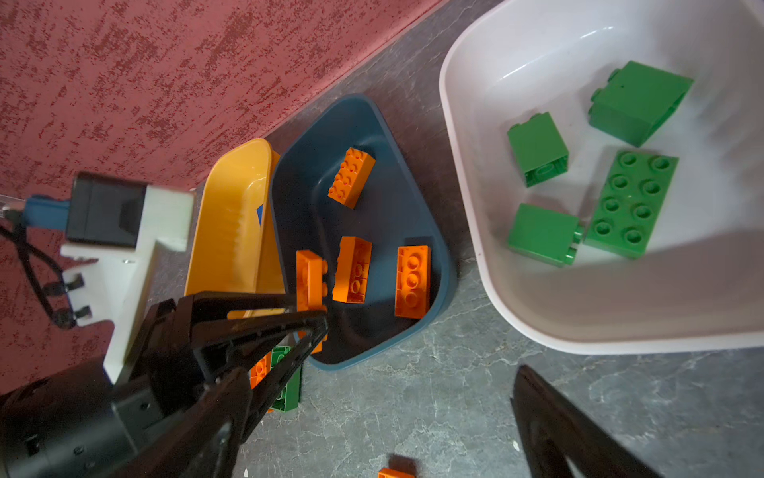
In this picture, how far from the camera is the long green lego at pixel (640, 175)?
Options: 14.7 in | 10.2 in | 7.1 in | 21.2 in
7.1 in
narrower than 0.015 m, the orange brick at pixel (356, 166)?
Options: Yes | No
No
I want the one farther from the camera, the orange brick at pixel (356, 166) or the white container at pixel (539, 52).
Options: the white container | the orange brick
the orange brick
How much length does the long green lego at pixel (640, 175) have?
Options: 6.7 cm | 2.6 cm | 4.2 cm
6.7 cm
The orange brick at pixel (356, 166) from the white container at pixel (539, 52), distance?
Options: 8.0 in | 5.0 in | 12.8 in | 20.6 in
8.0 in
